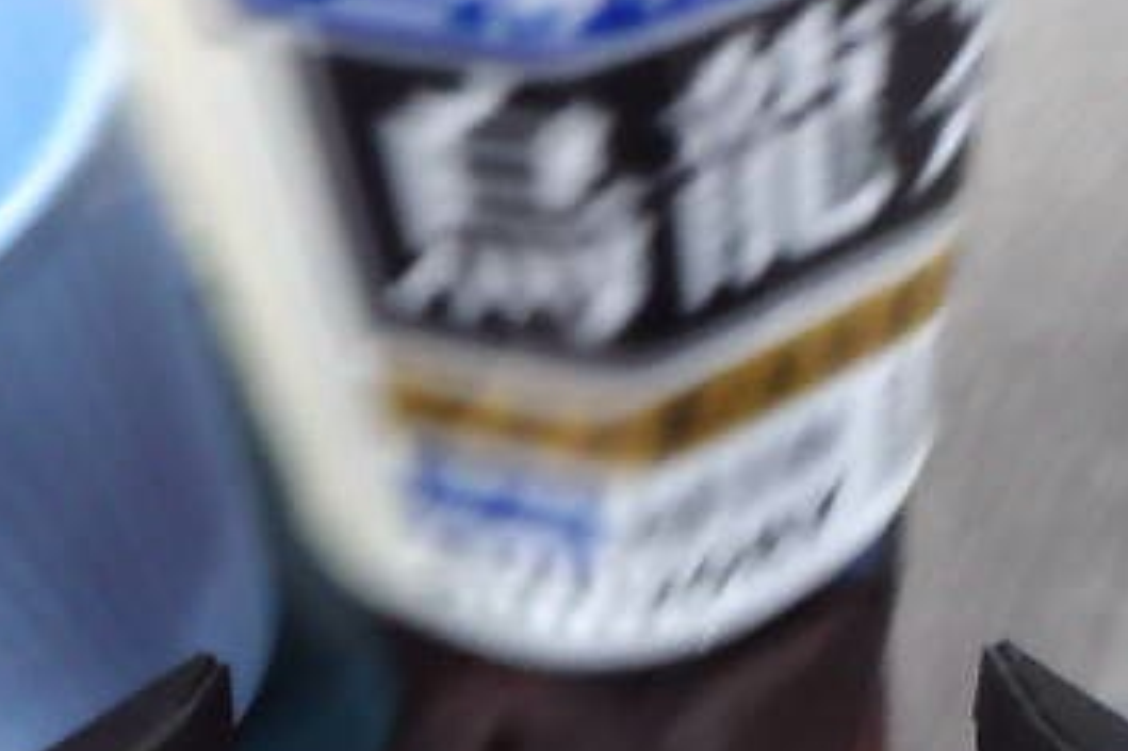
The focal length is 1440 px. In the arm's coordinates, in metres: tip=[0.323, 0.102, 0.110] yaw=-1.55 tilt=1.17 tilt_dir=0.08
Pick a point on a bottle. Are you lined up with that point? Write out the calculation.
Bottle: at (640, 167)
Spot straight below the gripper: (620, 736)
Offset right in the image ≈ 0.009 m
Offset up in the image ≈ -0.008 m (measured in the arm's xy plane; from this camera angle, the point appears above the landing spot)
Image right, in the arm's axes = (cos(yaw), sin(yaw)) = (cos(-1.55), sin(-1.55)) = (0.021, -1.000)
Image up, in the arm's axes = (-sin(yaw), cos(yaw)) = (1.000, 0.021)
Move = offset right × image right + offset up × image up = 0.009 × (0.021, -1.000) + (-0.008) × (1.000, 0.021) = (-0.008, -0.009) m
Target = tip + move = (0.323, 0.102) + (-0.008, -0.009) = (0.315, 0.093) m
Length of the move = √((-0.008)² + (-0.009)²) = 0.012 m
Lined up (within 0.02 m)? 0.012 < 0.02, so yes
